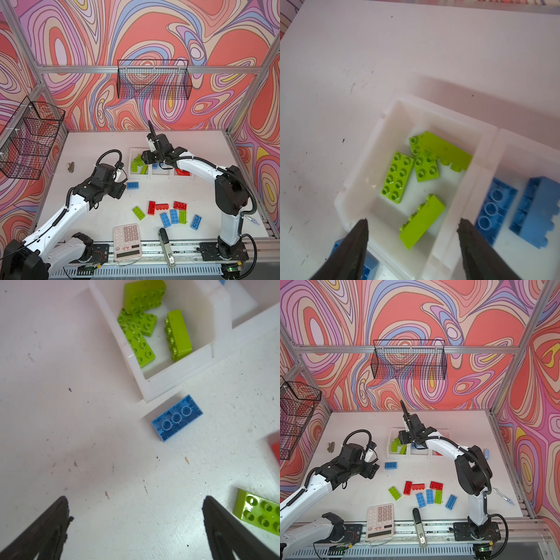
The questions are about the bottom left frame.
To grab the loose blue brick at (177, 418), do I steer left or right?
Right
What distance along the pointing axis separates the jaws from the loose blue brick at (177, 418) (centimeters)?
13.3 centimeters
